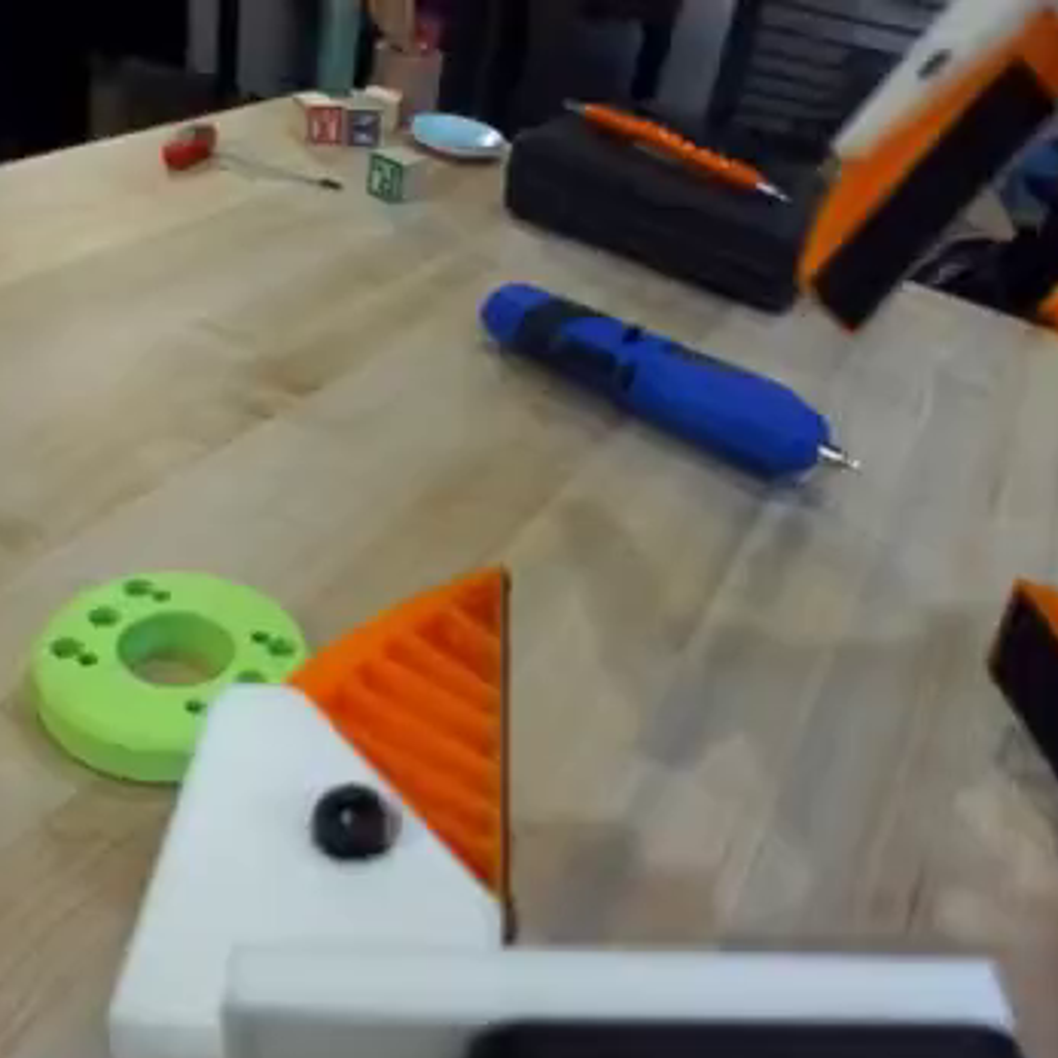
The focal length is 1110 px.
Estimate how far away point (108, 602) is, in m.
0.382
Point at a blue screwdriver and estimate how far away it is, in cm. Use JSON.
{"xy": [660, 376], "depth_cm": 58.4}
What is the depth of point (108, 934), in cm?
30.5
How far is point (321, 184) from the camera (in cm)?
81.3
